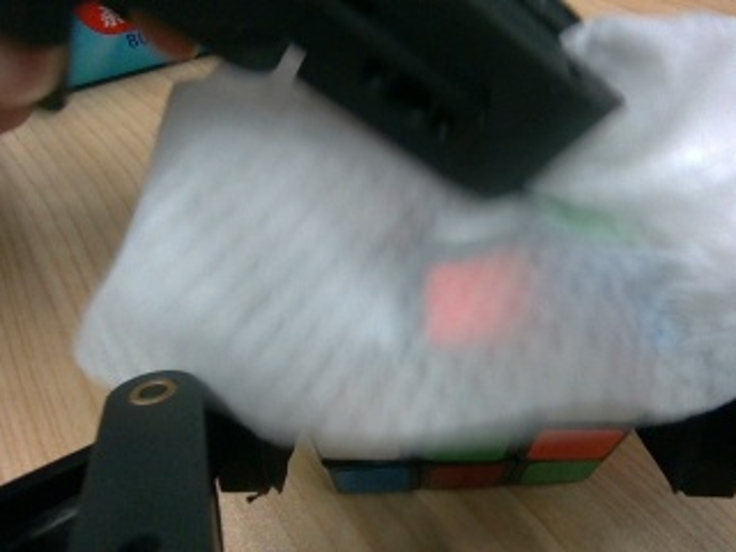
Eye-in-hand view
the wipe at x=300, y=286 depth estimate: 7 cm
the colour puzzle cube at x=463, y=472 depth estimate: 10 cm
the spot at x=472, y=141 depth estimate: 6 cm
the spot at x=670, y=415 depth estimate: 7 cm
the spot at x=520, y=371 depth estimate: 7 cm
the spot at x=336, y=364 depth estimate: 7 cm
